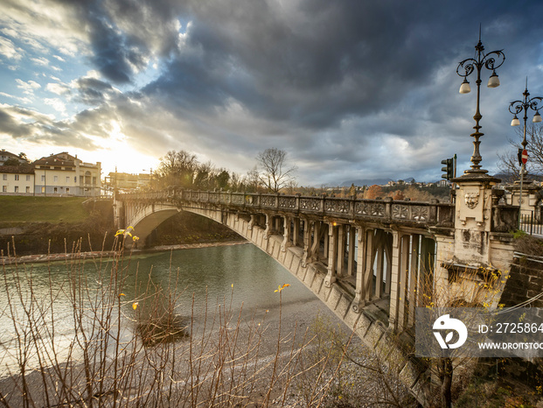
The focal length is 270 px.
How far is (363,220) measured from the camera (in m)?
12.0

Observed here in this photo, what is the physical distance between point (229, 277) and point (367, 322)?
18697 mm

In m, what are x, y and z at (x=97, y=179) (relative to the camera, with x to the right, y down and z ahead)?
(-45.12, -6.20, 72.12)

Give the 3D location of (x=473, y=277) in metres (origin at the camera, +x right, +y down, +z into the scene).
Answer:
(6.61, 2.42, 8.80)

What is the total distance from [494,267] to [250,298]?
1793 cm

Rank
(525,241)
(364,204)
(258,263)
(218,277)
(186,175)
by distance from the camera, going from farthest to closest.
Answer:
(186,175) → (258,263) → (218,277) → (364,204) → (525,241)

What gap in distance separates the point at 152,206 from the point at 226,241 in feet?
54.1

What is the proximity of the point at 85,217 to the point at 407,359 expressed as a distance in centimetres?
4815

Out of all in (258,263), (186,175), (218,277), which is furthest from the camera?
(186,175)

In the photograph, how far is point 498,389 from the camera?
7.78 metres

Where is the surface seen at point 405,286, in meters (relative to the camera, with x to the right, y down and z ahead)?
(5.52, 3.41, 11.15)

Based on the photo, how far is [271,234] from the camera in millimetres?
18612

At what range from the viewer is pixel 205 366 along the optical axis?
13859 mm

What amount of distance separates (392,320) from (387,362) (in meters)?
1.81

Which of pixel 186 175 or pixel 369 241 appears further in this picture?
pixel 186 175

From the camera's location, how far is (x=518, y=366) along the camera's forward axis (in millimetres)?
7705

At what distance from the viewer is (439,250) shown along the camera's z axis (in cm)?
969

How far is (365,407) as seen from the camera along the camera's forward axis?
448 inches

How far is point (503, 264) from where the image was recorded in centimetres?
849

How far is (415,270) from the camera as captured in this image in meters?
11.7

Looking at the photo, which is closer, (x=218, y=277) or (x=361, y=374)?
(x=361, y=374)

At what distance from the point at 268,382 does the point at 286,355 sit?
2.20 meters
